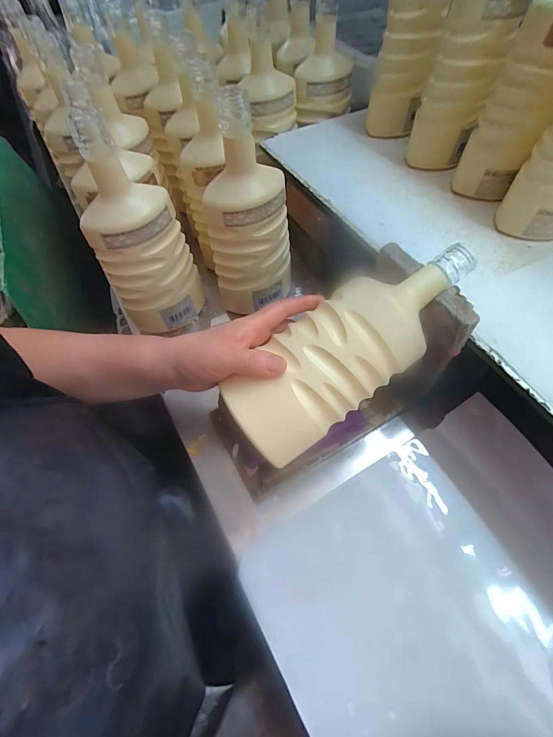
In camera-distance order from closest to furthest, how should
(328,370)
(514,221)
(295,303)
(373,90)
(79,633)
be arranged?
(79,633) → (328,370) → (295,303) → (514,221) → (373,90)

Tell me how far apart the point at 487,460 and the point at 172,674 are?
0.348m

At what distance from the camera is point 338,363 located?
28.9 cm

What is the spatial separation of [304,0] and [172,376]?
52.6 cm

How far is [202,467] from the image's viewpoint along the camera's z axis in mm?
396

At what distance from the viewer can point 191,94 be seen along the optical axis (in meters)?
0.374

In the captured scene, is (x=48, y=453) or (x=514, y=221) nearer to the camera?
(x=48, y=453)

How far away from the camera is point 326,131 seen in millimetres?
524

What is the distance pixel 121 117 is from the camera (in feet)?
1.417

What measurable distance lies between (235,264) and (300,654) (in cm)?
40.9

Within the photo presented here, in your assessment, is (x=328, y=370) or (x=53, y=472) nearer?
(x=53, y=472)

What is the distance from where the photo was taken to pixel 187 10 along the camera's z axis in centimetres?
51.4

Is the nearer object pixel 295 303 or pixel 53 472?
pixel 53 472

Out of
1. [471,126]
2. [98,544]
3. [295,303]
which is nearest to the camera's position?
[98,544]

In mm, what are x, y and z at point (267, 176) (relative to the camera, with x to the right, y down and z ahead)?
(-10, -210, 374)

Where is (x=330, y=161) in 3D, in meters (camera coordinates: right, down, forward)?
(0.081, -0.311, 0.515)

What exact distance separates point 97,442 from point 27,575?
107 millimetres

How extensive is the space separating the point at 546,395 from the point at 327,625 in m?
0.284

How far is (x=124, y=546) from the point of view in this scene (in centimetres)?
23.2

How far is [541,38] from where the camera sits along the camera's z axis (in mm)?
308

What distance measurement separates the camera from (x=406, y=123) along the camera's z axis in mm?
490

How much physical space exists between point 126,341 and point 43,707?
0.262 metres

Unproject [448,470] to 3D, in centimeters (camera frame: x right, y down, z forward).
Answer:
(19.3, 11.4, 38.3)
